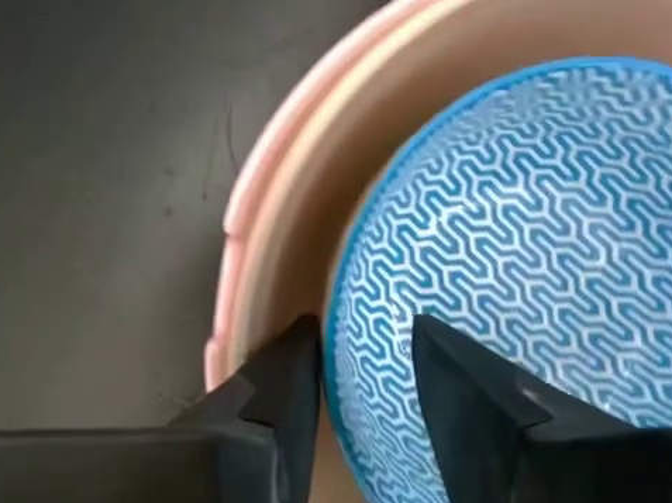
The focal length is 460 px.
Is the gripper on the left-hand side of the pink bowl at (x=293, y=185)?
a) Yes b) No

b

right or left: to end up in the horizontal centre of the frame, which way does the patterned blue bowl at (x=560, y=268) move?
a) left b) right

a

Please state whether the pink bowl at (x=293, y=185) is down or up from the patterned blue bowl at (x=560, y=268) in the image frame.
a) up b) down

a

